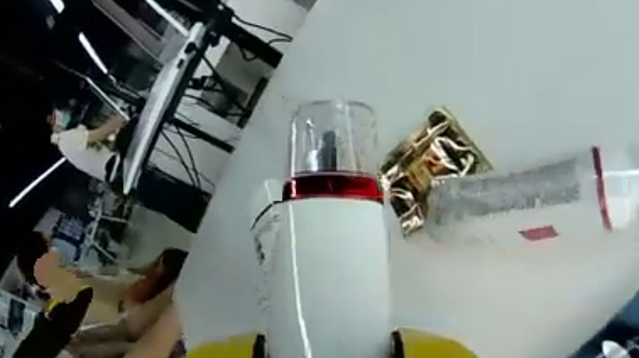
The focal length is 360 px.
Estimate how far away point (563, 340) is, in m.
0.11
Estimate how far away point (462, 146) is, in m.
0.19
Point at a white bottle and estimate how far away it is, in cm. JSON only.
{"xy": [590, 193], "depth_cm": 10.1}
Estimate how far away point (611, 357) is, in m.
0.09
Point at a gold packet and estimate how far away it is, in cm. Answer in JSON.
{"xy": [440, 151], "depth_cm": 20.3}
